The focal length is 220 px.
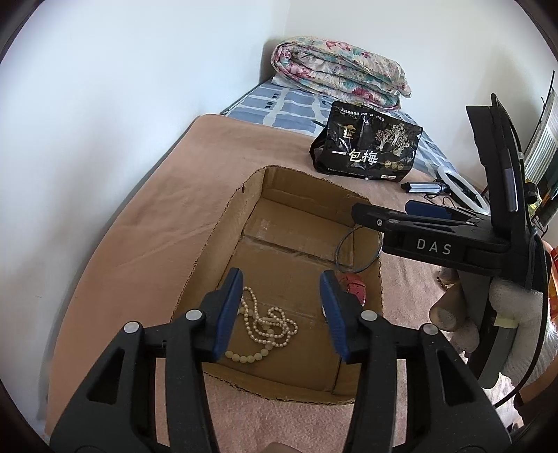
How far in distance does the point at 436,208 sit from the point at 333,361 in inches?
7.62

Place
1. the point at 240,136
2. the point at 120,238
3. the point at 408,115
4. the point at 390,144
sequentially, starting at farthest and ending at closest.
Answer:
the point at 408,115
the point at 240,136
the point at 390,144
the point at 120,238

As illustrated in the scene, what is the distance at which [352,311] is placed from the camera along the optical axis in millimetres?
81

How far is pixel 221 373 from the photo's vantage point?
133 millimetres

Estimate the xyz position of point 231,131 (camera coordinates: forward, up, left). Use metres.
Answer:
(0.462, 0.205, 0.112)

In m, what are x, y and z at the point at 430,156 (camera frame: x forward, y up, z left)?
(0.730, 0.272, -0.649)

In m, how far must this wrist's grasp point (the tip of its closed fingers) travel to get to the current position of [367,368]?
0.085

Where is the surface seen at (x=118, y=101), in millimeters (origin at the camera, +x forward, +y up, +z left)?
(206, 169, 230)

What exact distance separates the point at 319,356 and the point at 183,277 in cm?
17.5

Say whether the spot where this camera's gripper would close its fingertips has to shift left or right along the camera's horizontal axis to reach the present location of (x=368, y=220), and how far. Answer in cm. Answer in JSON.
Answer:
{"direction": "right", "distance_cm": 6.9}

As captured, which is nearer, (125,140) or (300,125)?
(125,140)

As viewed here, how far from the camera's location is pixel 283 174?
11.72 inches

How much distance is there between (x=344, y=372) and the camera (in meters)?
0.172

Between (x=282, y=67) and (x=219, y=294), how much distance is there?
1.069 meters

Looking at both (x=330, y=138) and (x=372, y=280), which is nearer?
(x=372, y=280)

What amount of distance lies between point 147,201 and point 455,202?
754 millimetres

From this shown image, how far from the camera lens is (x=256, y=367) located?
173 millimetres

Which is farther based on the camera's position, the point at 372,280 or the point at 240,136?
the point at 240,136

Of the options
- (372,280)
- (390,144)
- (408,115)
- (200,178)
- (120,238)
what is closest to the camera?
(372,280)

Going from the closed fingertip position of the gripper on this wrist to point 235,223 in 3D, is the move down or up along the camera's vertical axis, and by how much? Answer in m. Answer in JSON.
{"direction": "up", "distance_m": 0.030}

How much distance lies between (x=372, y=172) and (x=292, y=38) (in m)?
0.819

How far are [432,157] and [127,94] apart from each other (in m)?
1.032

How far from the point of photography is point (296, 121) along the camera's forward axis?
2.026 ft

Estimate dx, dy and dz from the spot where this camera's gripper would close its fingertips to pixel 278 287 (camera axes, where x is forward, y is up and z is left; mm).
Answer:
(107, -43, 2)

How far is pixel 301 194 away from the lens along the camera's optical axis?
31.3cm

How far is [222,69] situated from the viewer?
0.500m

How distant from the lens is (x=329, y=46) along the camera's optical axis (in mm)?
747
